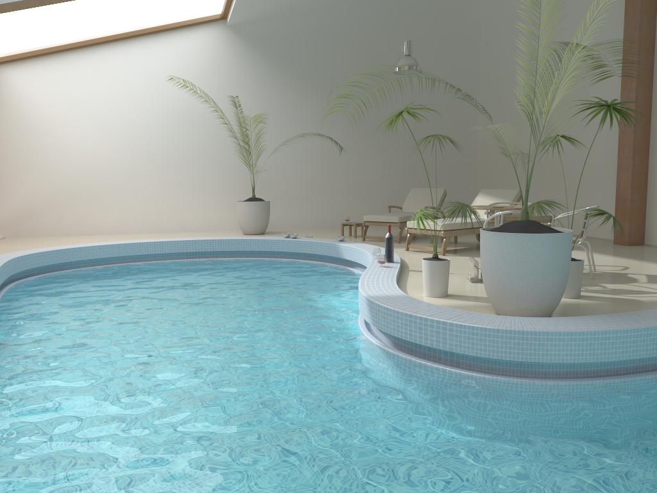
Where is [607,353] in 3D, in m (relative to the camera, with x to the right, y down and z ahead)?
(1.76, 0.67, 3.59)

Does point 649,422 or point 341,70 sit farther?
point 341,70

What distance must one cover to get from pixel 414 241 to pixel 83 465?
7.41 meters

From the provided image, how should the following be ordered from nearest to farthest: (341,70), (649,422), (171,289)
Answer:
(649,422)
(171,289)
(341,70)

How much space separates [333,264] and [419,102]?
5641 millimetres

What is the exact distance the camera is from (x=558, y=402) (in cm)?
327

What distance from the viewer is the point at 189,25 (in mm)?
11190

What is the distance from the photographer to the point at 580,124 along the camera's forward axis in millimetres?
9886

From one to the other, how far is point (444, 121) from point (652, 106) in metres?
5.07

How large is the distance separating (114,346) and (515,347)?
3.01m

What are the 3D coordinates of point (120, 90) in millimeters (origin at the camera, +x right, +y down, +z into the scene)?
(-4050, -3039, 11069)

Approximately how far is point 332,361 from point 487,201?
558 cm

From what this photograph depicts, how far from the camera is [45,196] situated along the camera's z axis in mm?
10930

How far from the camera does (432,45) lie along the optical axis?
1264cm

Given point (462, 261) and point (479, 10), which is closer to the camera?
point (462, 261)

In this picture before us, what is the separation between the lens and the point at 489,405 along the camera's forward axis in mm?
3245

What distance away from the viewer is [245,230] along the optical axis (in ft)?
35.8

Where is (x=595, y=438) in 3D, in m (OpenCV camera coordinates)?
(1.33, 0.95, 2.82)

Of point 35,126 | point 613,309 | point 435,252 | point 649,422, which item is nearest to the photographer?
point 649,422

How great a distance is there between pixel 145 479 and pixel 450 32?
40.3 ft

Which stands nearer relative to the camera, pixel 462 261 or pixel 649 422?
pixel 649 422

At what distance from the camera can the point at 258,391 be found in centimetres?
349

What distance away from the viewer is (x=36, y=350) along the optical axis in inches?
174
